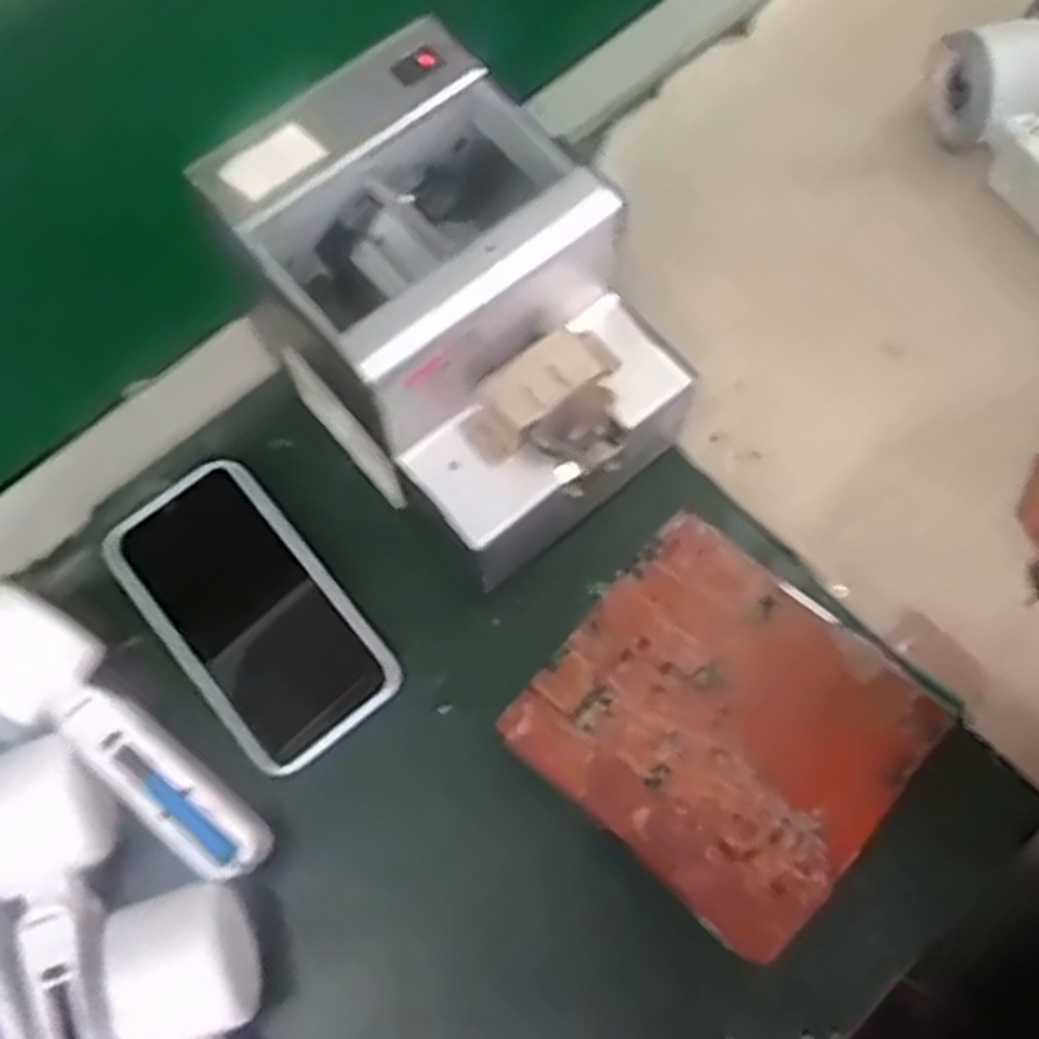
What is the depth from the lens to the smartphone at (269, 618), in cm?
48.4
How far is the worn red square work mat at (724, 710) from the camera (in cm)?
44.7
